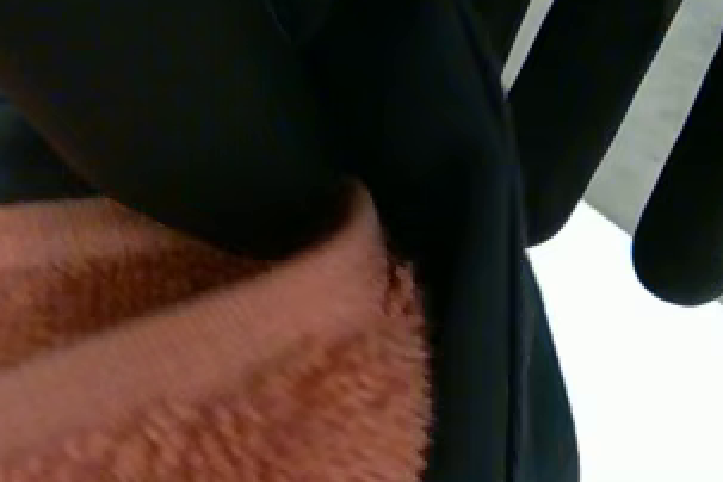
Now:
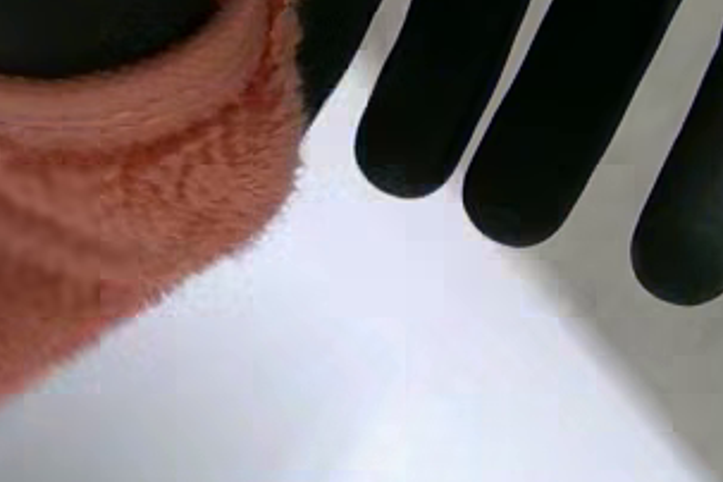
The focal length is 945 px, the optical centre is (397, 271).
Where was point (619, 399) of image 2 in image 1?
out of view
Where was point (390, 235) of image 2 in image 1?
out of view
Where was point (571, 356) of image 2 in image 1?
out of view
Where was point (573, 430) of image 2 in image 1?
out of view
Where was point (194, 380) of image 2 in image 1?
out of view
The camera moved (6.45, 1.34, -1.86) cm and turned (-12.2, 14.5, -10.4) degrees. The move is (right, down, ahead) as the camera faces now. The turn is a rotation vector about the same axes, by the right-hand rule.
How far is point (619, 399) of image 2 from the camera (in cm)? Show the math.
Match in image 1: out of view, so can't triangulate
Depth by eye ≈ 69.4 cm
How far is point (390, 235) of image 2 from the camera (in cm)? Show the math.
Match in image 1: out of view, so can't triangulate
Depth by eye ≈ 59.3 cm
